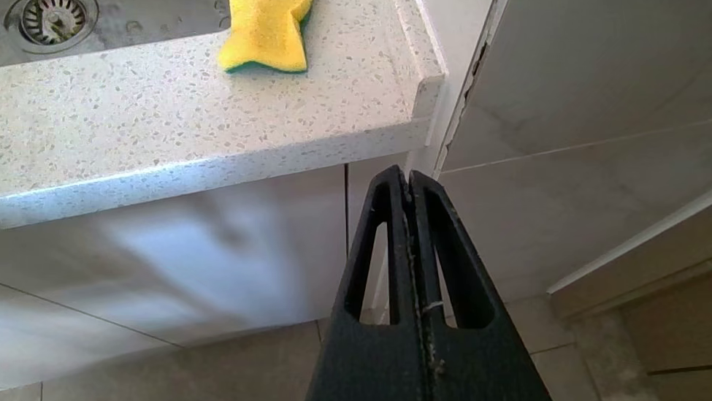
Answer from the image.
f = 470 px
Looking at this photo, what's the depth of the point at (656, 264)?
It's about 77.7 cm away.
Report the depth value at the point at (546, 208).
It's about 53.6 cm away.
How far is the point at (589, 285) from the point at (161, 362)?
It's about 97.9 cm.
Estimate the distance that separates the point at (637, 199) and the point at (546, 208).
~15.2 cm
From this vantage point, how far off is the point at (589, 285)?
About 98.4 cm.
Work out how far the point at (660, 70) is from the camera's viewpoint.
Close to 30.2 cm.
What is the Euclidean distance between the point at (656, 264) and the point at (490, 195)?
That's roughly 51.6 cm.
